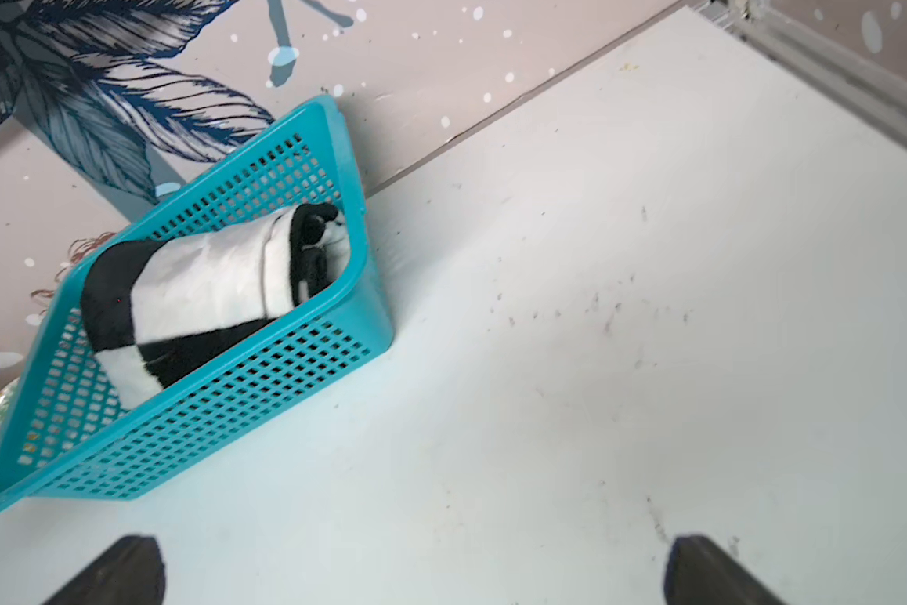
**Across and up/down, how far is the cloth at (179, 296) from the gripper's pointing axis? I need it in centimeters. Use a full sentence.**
It's 18.6 centimetres to the left and 12.6 centimetres down in the gripper's frame.

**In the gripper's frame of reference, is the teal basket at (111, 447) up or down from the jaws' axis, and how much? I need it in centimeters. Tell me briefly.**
You'd move 20.9 centimetres down.

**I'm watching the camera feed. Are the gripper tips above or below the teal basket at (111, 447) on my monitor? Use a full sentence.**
In the image, the gripper tips are below the teal basket at (111, 447).

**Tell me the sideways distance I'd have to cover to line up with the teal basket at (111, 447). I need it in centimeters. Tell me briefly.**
22.7 centimetres to the left, roughly.

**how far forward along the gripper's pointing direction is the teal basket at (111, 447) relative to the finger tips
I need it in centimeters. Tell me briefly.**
Approximately 23.5 centimetres.

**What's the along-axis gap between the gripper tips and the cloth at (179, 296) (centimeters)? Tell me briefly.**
30.5 centimetres ahead.

